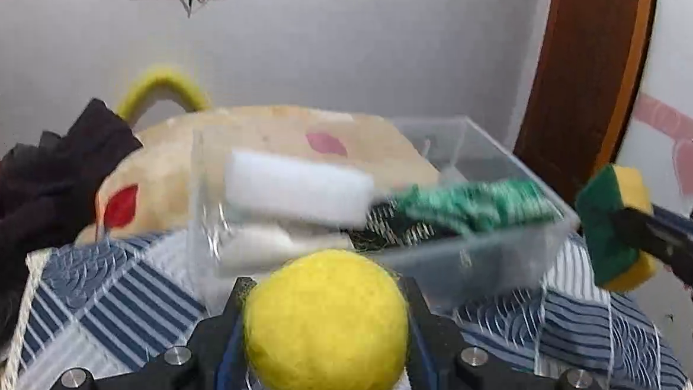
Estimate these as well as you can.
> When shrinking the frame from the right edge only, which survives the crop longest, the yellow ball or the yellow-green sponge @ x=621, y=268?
the yellow ball
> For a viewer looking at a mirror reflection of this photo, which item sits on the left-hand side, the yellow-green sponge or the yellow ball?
the yellow-green sponge
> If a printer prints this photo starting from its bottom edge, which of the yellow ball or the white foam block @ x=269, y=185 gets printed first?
the yellow ball
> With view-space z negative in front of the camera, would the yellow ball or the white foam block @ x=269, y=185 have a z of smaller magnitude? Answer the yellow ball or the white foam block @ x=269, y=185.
the yellow ball
